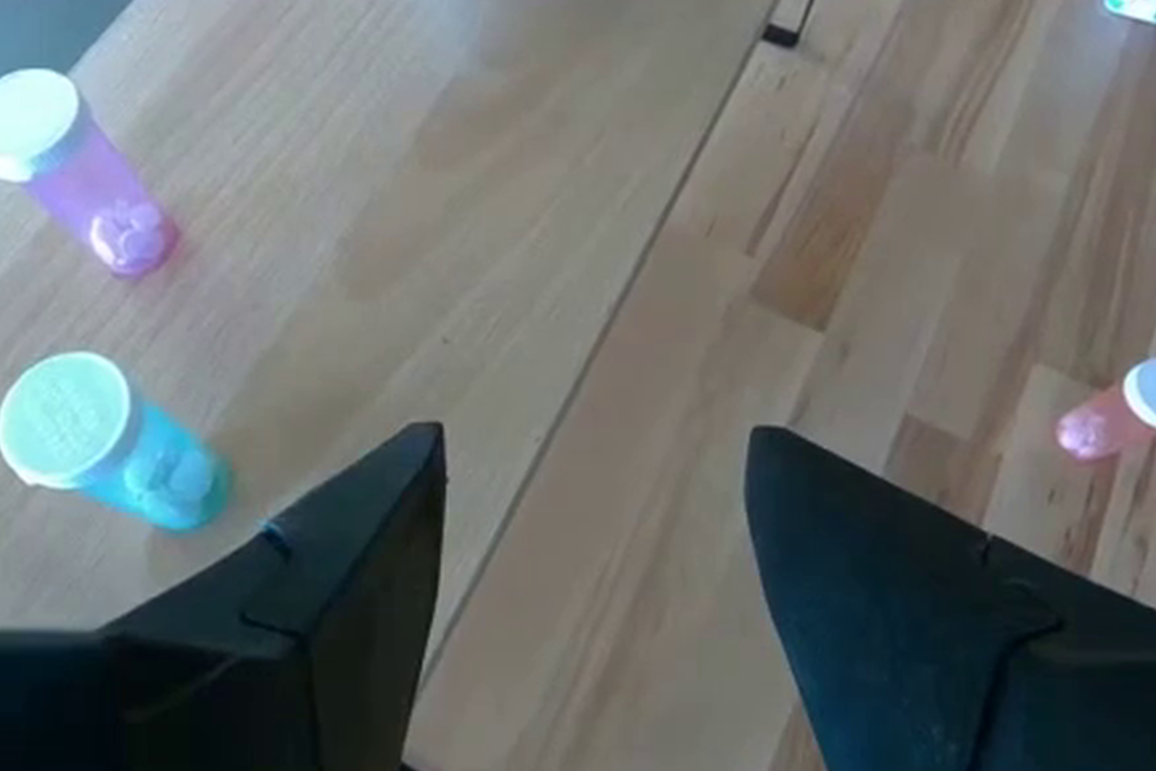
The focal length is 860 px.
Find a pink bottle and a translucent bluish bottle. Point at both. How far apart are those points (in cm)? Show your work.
Pink bottle: pixel (38, 141), depth ≈ 19.2 cm
Translucent bluish bottle: pixel (91, 442), depth ≈ 16.2 cm
Gap in the image plane ≈ 6.9 cm
Depth gap = 19.2 - 16.2 = 3.0 cm
Straight-line distance = √(gap in the image plane² + depth gap²) = √(6.9² + 3.0²) = 7.5 cm
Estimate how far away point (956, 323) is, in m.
0.390
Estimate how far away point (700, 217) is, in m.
0.417
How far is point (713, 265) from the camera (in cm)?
40.6
